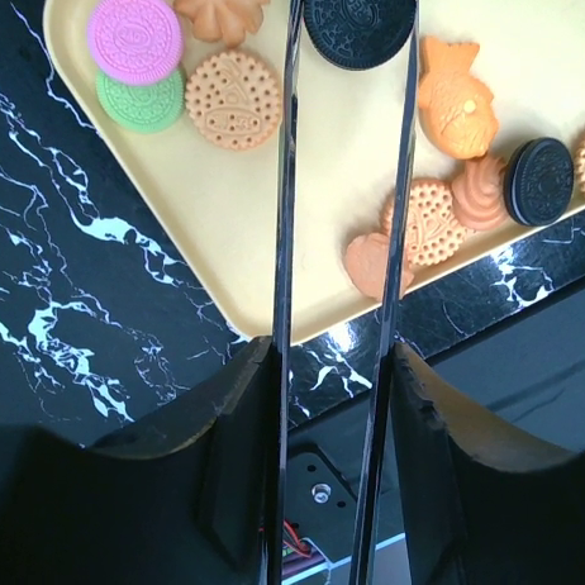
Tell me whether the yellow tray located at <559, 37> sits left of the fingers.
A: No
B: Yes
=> A
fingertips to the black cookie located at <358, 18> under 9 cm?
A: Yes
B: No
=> B
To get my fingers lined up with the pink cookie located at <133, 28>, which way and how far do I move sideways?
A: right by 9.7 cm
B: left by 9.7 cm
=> B
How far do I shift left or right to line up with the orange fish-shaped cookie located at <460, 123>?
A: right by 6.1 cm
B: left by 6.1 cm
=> A
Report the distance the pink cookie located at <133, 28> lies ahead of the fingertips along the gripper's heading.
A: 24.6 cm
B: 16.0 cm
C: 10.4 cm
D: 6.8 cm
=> B
